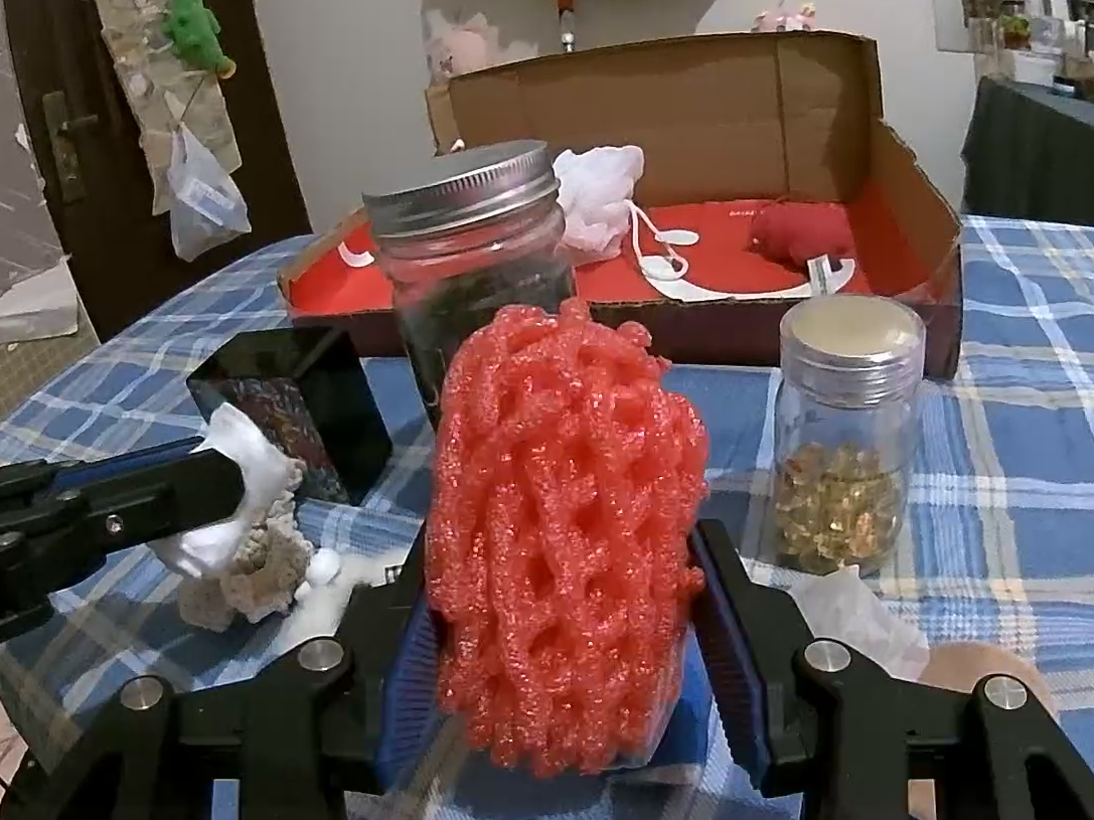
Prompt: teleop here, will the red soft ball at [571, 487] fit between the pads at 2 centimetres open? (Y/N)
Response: N

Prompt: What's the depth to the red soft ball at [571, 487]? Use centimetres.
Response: 9.0 centimetres

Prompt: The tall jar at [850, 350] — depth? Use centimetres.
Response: 14.1 centimetres

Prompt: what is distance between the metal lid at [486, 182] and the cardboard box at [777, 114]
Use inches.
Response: 14.6 inches

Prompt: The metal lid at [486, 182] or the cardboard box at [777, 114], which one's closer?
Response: the metal lid

